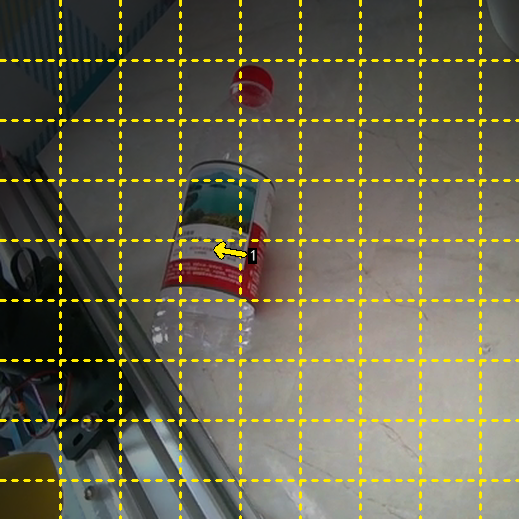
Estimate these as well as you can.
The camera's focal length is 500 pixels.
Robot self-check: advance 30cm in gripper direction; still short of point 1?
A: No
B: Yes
A
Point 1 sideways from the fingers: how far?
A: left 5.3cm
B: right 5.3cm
A
